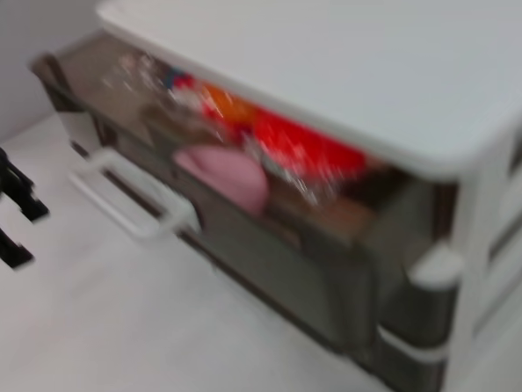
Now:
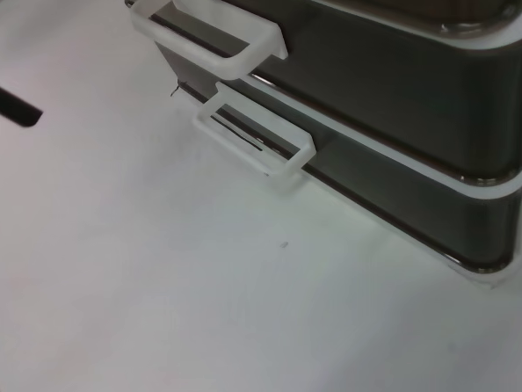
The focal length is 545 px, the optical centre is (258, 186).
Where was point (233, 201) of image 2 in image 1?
[227, 341]
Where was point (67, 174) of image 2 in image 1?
[84, 303]
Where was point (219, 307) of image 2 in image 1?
out of view
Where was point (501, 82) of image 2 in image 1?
[437, 304]
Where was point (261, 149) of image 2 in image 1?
[253, 301]
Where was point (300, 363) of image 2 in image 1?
out of view
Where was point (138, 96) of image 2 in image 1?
[148, 241]
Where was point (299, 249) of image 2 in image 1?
[280, 386]
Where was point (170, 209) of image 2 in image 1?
[174, 343]
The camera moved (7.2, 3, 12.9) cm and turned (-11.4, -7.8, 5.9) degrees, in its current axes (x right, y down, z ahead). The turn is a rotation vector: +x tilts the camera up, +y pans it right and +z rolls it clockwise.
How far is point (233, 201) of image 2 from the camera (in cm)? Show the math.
Match in image 1: (227, 341)
Lens distortion: small
Without the rotation = (227, 341) rotated by (11.4, 7.8, -5.9) degrees = (311, 227)
Disparity in x = 311 - 233 = 78 px
Pixels from centre = 311 - 258 = 53 px
Depth = (focal length × move right - pixels from centre × move ahead) / disparity = (545 × 7.2 - 53 × 12.9) / 78 = (3924 - 683.7) / 78 = 3240.3 / 78 = 41.5 cm
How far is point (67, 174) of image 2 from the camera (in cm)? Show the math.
Match in image 1: (84, 303)
Lens distortion: small
Without the rotation = (84, 303) rotated by (11.4, 7.8, -5.9) degrees = (173, 203)
Disparity in x = 173 - 67 = 106 px
Pixels from centre = 173 - 258 = -85 px
Depth = (focal length × move right - pixels from centre × move ahead) / disparity = (545 × 7.2 - (-85) × 12.9) / 106 = (3924 - (-1096.5)) / 106 = 5020.5 / 106 = 47.4 cm
